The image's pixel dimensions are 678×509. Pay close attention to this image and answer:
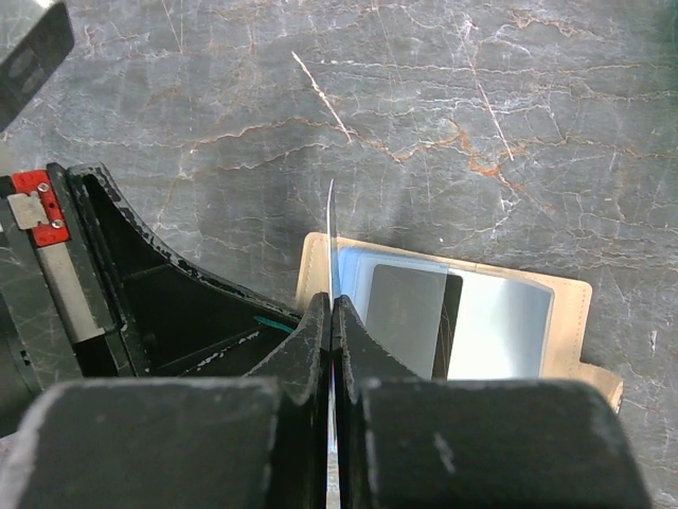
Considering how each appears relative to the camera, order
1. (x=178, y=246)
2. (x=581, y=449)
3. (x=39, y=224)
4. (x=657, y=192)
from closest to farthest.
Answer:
(x=581, y=449) → (x=39, y=224) → (x=657, y=192) → (x=178, y=246)

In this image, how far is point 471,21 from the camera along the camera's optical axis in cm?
23.0

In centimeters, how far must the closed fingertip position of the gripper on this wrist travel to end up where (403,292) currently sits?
8.9

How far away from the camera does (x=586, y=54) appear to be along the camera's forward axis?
218 millimetres

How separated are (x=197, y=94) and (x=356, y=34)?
0.347ft

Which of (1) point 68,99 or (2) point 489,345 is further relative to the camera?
(1) point 68,99

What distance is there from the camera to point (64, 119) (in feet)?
0.928

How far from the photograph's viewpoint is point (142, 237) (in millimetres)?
138

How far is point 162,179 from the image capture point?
26.6cm

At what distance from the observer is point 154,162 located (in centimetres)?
26.8

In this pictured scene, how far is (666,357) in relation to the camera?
0.678 feet

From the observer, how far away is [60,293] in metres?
0.118

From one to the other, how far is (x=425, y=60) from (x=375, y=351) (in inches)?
7.74

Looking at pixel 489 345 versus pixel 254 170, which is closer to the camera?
pixel 489 345

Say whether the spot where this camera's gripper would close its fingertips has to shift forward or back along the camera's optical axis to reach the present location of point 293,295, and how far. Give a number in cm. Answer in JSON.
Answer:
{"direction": "forward", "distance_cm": 9.9}

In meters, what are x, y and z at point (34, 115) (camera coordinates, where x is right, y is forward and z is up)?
(-0.212, 0.287, 0.099)

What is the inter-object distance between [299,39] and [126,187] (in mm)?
145

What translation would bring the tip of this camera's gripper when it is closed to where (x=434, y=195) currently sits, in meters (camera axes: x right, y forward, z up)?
(0.057, 0.082, 0.051)

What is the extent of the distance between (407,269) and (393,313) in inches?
0.99

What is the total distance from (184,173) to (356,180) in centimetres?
11.1

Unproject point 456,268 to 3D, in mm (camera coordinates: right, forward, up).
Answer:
(65, 226, -7)

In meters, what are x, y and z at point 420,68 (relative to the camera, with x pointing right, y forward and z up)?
(0.047, 0.235, 0.107)

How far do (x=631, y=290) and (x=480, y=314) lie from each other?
0.077 meters

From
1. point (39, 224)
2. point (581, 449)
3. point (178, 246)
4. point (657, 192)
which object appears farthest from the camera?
point (178, 246)

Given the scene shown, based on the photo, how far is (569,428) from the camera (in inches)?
1.25

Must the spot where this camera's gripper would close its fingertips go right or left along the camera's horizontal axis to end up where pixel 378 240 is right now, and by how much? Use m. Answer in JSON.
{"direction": "right", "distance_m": 0.026}

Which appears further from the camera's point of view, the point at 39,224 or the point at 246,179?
the point at 246,179
